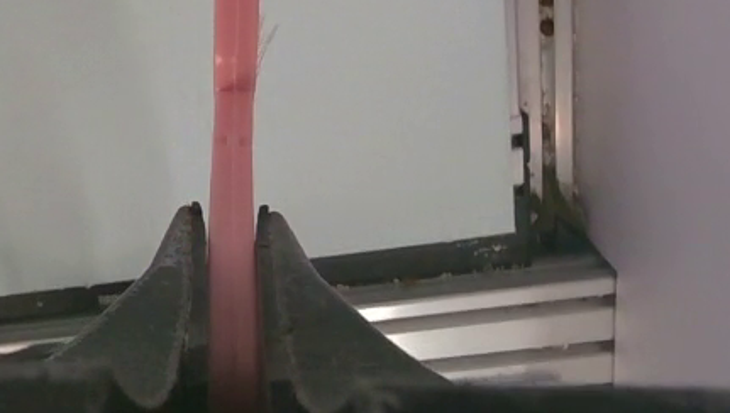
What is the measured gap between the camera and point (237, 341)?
0.095 m

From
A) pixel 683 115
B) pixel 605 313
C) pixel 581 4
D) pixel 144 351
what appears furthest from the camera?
pixel 605 313

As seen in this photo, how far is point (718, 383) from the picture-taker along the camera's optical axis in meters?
0.348

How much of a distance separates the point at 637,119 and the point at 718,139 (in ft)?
0.219

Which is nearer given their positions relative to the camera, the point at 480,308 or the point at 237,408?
the point at 237,408

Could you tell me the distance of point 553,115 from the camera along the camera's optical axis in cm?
44.1

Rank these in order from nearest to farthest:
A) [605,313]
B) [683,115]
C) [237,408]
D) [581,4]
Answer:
1. [237,408]
2. [683,115]
3. [581,4]
4. [605,313]

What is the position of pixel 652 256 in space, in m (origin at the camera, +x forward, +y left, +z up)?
(0.385, -0.137, -0.023)

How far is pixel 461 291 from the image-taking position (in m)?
0.428

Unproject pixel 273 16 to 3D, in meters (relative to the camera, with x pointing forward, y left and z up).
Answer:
(0.350, 0.045, 0.093)

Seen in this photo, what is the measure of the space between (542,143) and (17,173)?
297 mm

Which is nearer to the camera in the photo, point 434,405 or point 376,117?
point 434,405

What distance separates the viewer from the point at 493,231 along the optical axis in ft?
1.347

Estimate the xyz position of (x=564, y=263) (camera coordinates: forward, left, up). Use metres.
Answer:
(0.444, -0.111, -0.031)

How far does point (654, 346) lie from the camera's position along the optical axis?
0.404 meters

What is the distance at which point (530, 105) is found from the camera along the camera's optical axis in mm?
412

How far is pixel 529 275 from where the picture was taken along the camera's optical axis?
1.435ft

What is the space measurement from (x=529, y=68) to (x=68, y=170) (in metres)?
0.251

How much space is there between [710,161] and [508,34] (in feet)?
0.350

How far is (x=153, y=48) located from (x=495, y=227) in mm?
204

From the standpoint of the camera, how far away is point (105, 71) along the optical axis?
0.350 meters

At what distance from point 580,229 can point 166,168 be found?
24.4 centimetres

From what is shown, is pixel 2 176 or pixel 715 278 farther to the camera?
pixel 2 176
